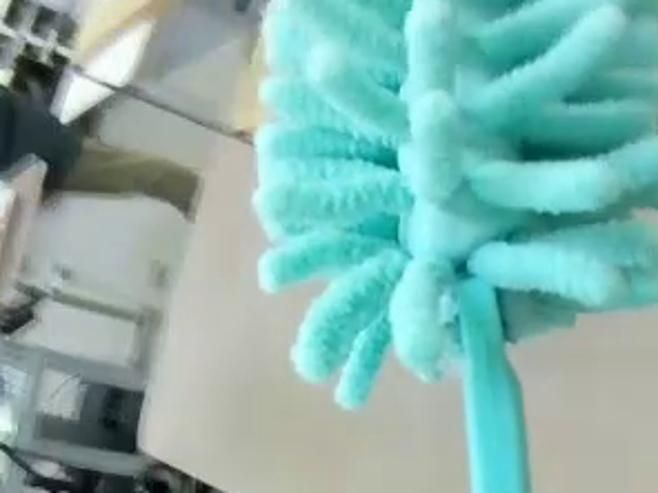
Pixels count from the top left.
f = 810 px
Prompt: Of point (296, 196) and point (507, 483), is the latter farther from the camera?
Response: no

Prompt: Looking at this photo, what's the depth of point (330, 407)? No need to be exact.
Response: From where the picture was taken, point (330, 407) is about 0.79 metres away.

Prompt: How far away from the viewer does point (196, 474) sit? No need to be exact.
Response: From where the picture was taken, point (196, 474) is about 0.97 metres away.

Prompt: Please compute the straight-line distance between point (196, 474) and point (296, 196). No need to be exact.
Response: The 3D distance between point (196, 474) and point (296, 196) comes to 0.87 metres.

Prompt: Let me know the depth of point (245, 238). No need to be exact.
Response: In this image, the depth of point (245, 238) is roughly 1.03 metres.

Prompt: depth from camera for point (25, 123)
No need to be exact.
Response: The camera depth at point (25, 123) is 2.37 metres.

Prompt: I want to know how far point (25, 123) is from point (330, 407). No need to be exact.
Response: Going straight from point (25, 123) to point (330, 407) covers 1.92 metres.

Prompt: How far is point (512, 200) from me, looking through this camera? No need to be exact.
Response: In this image, the depth of point (512, 200) is roughly 0.14 metres.

